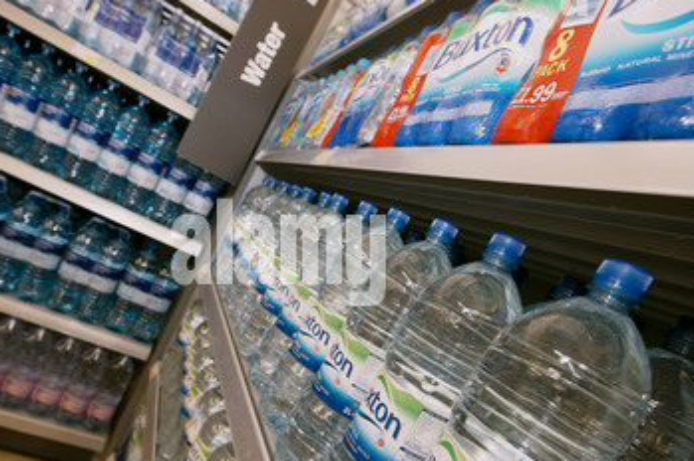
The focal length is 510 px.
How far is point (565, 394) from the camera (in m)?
0.349
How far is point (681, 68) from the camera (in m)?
0.248
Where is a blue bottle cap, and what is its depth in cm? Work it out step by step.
Position in the image: (623, 279)
Edge pixels: (595, 271), (651, 285)
Span in pixels = sqrt((651 - 595)^2 + (285 - 271)^2) = 58 px
Physical span ≈ 3.2 cm
Depth = focal length * physical span / span in pixels = 510 * 3.2 / 58 = 28.1 cm
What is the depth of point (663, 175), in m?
0.228
